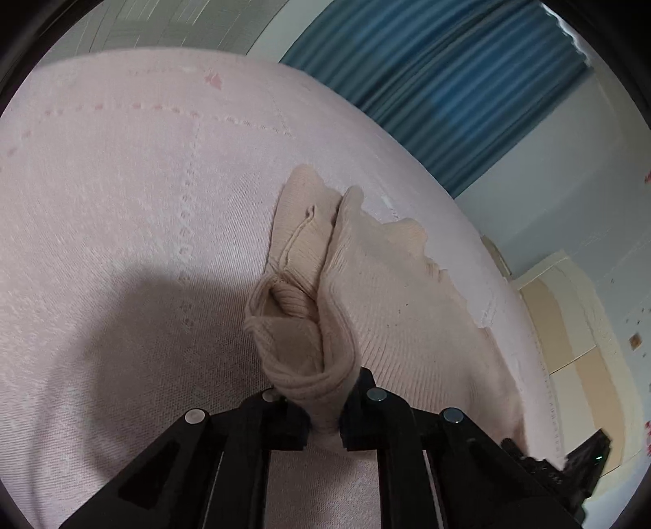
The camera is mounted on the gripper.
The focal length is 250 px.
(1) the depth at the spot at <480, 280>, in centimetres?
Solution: I'd estimate 59.5 cm.
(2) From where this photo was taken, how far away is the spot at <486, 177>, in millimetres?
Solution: Its depth is about 1653 mm.
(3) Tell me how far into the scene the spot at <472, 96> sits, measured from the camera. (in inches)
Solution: The camera is 49.5 in from the spot at <472, 96>.
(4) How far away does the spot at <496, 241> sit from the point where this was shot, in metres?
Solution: Close to 1.956 m.
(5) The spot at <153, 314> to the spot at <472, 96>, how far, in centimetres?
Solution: About 222.5 cm apart.
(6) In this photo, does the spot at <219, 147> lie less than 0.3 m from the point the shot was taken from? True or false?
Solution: True.
